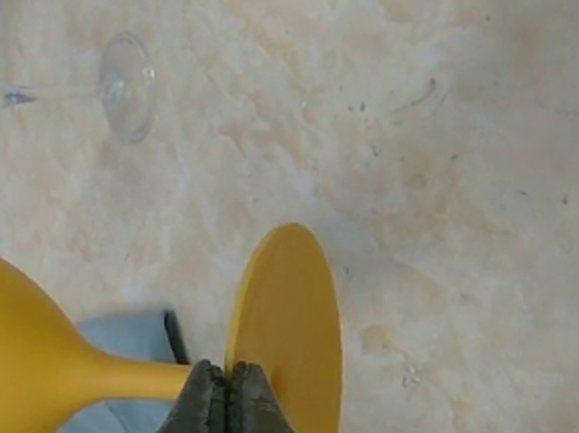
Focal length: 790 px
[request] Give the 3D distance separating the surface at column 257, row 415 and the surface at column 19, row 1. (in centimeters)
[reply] 60 cm
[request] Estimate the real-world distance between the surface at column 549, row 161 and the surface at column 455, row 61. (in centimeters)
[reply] 6 cm
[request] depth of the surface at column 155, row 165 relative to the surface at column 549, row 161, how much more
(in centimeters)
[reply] 21 cm
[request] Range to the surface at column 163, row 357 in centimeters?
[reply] 50 cm
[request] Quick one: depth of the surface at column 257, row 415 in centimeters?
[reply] 11 cm
